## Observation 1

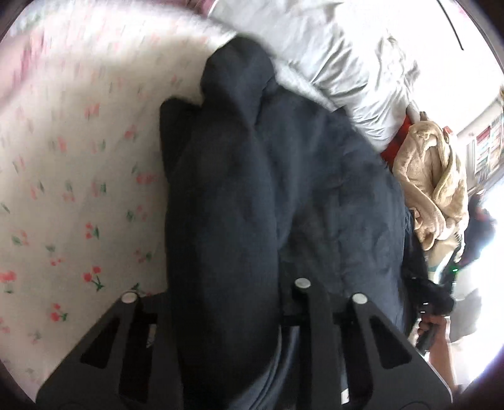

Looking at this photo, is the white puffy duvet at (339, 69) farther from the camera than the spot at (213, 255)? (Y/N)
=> Y
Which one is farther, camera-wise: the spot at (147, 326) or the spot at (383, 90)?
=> the spot at (383, 90)
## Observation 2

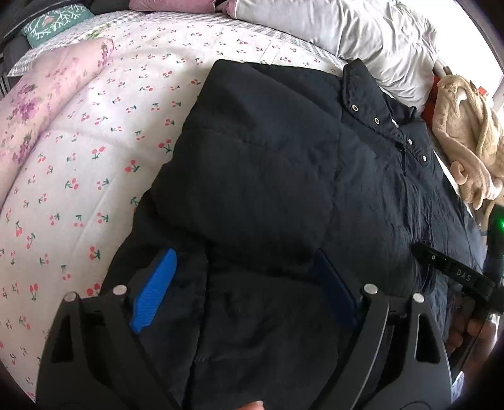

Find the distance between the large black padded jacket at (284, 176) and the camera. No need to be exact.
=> 141 mm
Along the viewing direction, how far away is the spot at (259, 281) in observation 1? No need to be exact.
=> 73 mm
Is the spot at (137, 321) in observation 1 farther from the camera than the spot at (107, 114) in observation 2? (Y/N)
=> N
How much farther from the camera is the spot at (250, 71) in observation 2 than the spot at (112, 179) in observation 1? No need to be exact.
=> 82 mm
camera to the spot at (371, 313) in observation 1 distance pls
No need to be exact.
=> 56 mm
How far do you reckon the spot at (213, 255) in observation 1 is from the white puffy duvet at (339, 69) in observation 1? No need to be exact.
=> 572 mm
